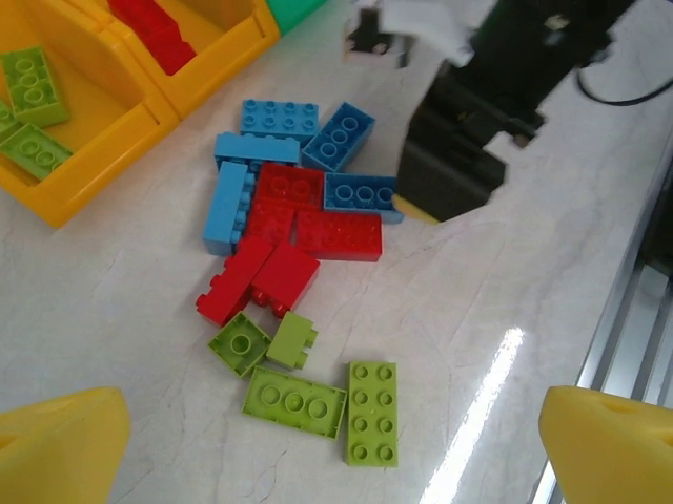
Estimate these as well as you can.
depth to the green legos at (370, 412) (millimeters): 263
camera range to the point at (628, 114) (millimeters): 407
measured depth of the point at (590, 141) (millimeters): 389
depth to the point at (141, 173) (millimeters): 329
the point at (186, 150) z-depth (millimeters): 341
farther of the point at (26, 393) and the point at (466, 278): point at (466, 278)
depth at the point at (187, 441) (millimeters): 264
